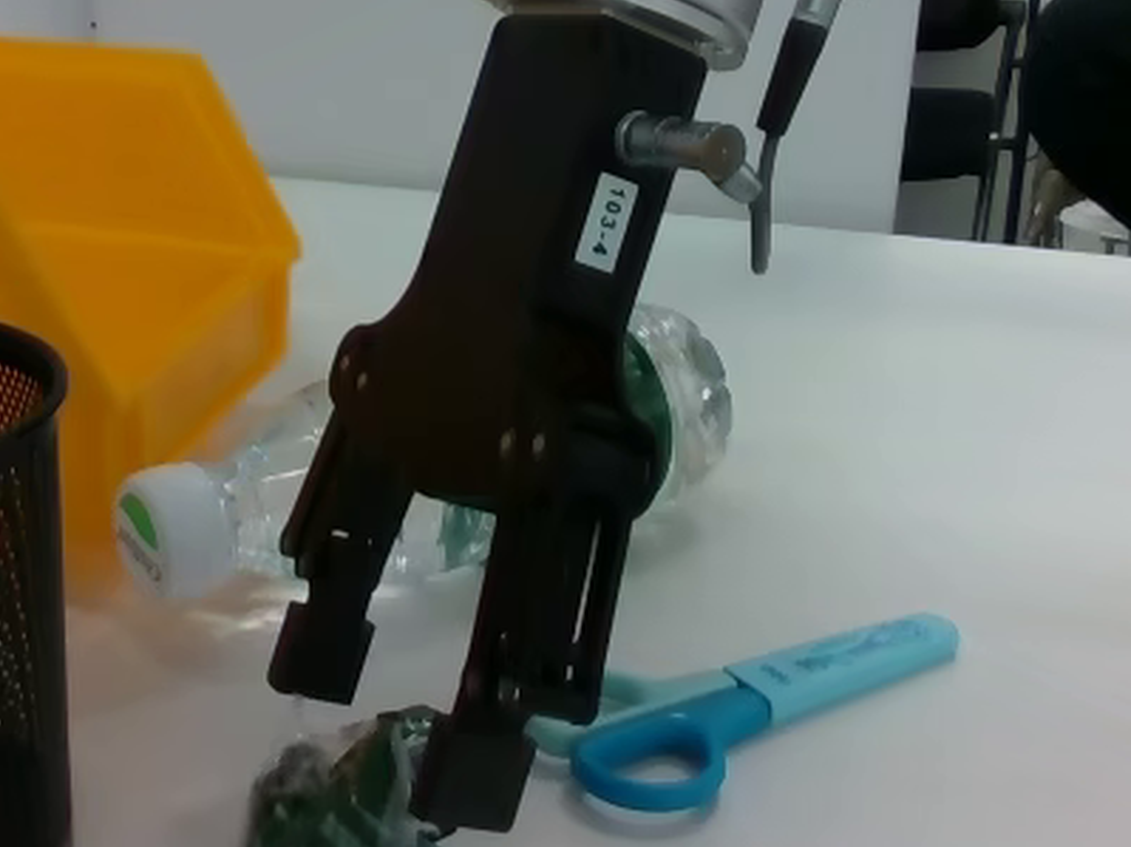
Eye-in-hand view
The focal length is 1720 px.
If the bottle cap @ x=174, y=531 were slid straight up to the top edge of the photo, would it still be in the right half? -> No
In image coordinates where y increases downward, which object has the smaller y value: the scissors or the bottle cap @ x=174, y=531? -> The bottle cap
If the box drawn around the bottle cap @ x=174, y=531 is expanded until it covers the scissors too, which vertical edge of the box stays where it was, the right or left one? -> Left
